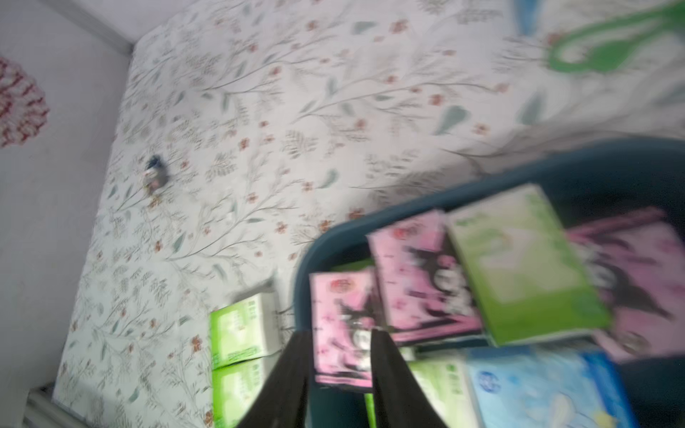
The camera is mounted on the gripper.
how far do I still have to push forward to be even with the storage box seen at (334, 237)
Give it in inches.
3.6 inches
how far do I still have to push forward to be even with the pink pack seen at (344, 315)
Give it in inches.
2.2 inches
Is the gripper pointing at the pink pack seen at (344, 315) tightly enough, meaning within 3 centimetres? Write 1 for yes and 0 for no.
0
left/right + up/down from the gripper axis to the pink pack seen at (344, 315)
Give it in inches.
0.1 inches to the right, 1.8 inches down
